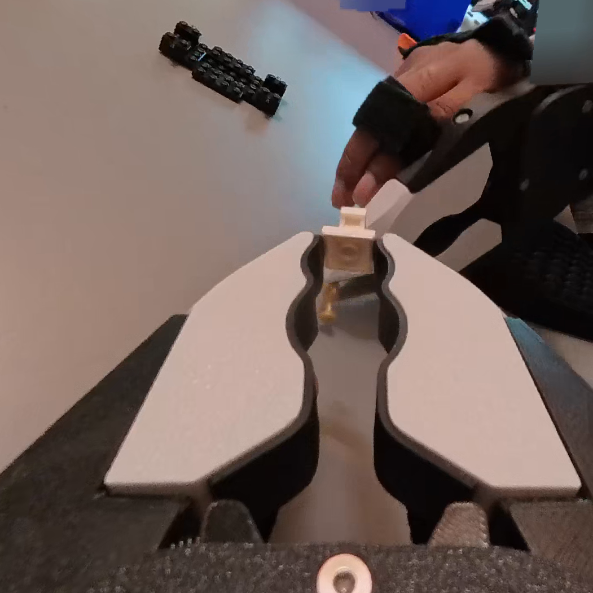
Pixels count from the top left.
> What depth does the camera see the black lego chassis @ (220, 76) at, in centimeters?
30.1 centimeters
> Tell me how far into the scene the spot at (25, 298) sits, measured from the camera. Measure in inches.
6.6 inches
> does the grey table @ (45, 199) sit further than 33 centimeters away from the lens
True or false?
false
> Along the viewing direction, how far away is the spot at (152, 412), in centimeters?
7.7 centimeters
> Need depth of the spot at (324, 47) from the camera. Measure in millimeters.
435 millimeters
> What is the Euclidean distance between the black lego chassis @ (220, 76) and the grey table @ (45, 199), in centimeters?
16.0 centimeters
